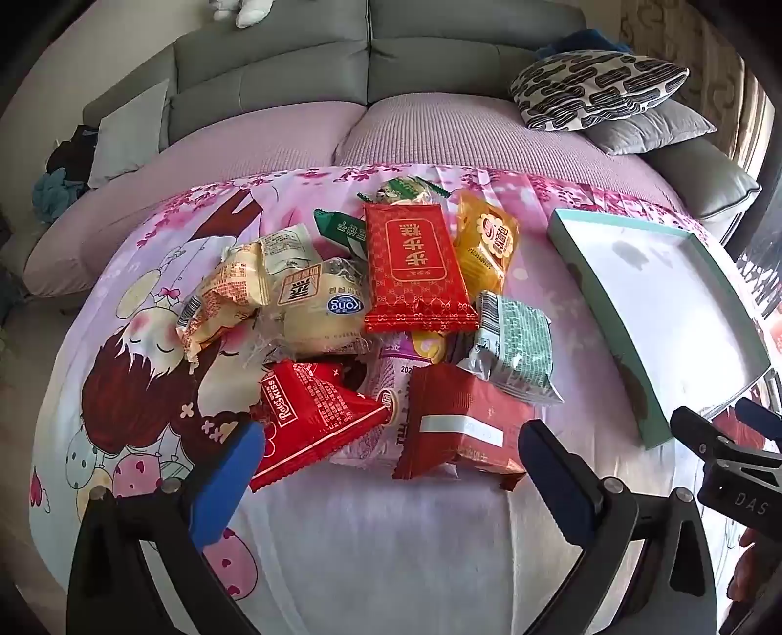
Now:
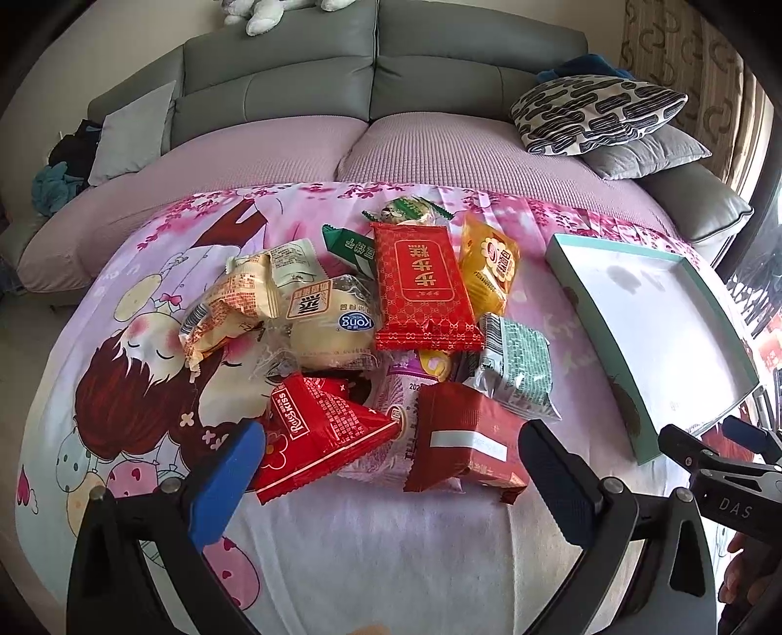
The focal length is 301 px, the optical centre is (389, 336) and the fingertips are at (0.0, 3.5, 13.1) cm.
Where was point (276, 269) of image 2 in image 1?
[270, 257]
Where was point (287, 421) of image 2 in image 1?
[276, 408]
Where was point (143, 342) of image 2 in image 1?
[144, 337]
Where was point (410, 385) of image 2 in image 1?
[401, 368]
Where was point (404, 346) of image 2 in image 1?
[395, 328]
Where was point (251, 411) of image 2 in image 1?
[247, 400]
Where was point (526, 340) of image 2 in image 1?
[525, 319]
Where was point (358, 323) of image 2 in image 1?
[347, 306]
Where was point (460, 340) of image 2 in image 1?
[452, 320]
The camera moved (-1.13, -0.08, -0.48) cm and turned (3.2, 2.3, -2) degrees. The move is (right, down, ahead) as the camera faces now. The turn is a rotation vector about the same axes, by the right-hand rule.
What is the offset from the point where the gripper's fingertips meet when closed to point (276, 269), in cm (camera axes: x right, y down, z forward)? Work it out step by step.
Match in image 1: (270, 257)
Lens distortion: too large to triangulate
Depth by eye: about 23.4 cm
Right of the camera: about -9.4 cm
Down from the camera: about -5.5 cm
Offset = (right, down, depth) - fingertips = (-9.4, -5.5, 23.4) - (0.0, 3.5, 13.1) = (-9.4, -9.0, 10.3) cm
Between the fingers? no
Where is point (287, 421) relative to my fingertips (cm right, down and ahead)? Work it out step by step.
Match in image 1: (276, 408)
Lens distortion: small
Corrected for the turn = (276, 408) rotated by (-3.2, -2.3, 2) degrees = (257, 423)
Parallax in x = 257 - 287 = -30 px
Pixels from centre = 257 - 389 = -132 px
Depth = (focal length * move right - pixels from centre * move ahead) / parallax = (301 * (-1.13) - (-132) * (-0.48)) / (-30) = (-340.13 - 63.36) / (-30) = -403.49 / (-30) = 13.4 cm
Right of the camera: about -4.9 cm
Down from the camera: about 4.1 cm
Offset = (right, down, depth) - fingertips = (-4.9, 4.1, 13.4) - (0.0, 3.5, 13.1) = (-4.9, 0.6, 0.3) cm
Between the fingers? maybe
